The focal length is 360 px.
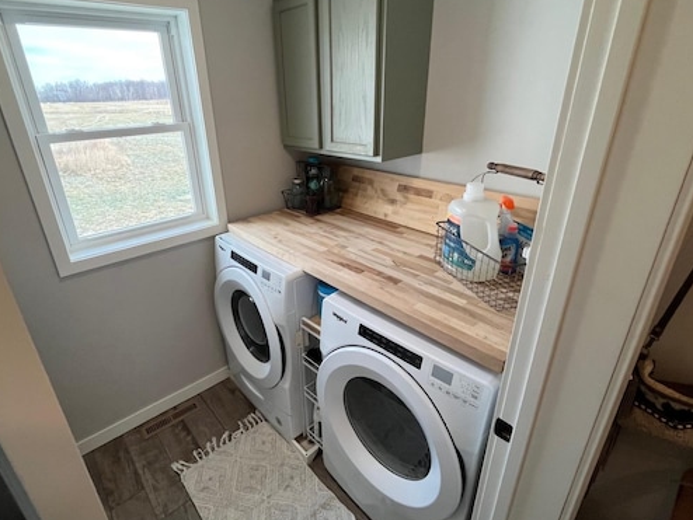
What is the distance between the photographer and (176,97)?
165 cm

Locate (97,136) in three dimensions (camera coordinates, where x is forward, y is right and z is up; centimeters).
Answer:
(145, -108, 54)

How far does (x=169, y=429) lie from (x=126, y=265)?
906 millimetres

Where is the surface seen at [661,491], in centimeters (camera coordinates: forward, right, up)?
(115, 90, -66)

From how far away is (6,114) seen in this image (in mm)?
1148

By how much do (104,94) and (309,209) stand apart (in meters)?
1.08

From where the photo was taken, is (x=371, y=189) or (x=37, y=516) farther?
(x=371, y=189)

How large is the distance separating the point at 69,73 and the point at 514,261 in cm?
187

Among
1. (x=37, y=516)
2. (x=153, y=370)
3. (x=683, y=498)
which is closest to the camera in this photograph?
(x=37, y=516)

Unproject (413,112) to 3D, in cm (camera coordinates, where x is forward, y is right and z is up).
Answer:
(162, 29, 66)

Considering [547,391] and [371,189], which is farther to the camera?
[371,189]

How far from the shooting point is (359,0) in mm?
1363

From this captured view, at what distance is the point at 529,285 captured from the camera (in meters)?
0.67

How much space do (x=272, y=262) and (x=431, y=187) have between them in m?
0.82

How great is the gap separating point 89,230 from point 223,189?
2.12 ft

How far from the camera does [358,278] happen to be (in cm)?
128

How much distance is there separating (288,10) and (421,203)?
3.65 ft

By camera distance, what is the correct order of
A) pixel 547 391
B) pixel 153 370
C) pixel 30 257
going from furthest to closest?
1. pixel 153 370
2. pixel 30 257
3. pixel 547 391

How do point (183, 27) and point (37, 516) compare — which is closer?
point (37, 516)

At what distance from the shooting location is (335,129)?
1657 millimetres

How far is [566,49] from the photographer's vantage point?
4.10 ft

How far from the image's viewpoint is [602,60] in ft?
1.64

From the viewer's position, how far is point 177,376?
1.95 metres
